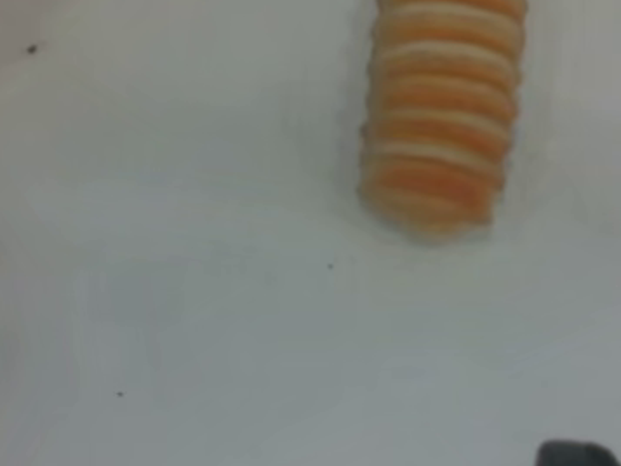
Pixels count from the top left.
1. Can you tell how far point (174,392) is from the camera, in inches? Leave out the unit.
17.2
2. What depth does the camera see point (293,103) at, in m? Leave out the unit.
0.479
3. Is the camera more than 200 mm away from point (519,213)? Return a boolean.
true
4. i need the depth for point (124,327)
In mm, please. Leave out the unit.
447
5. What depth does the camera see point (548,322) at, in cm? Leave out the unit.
43.7
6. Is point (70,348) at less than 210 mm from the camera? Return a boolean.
false
